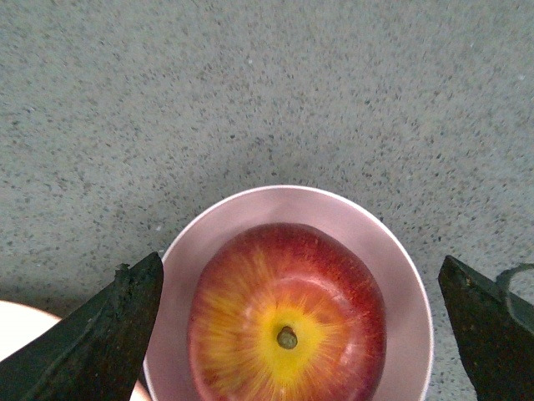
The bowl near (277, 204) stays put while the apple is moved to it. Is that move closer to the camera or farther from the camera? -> farther
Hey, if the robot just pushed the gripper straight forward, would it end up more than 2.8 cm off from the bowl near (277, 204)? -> no
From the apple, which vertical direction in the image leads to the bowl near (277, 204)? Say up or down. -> up
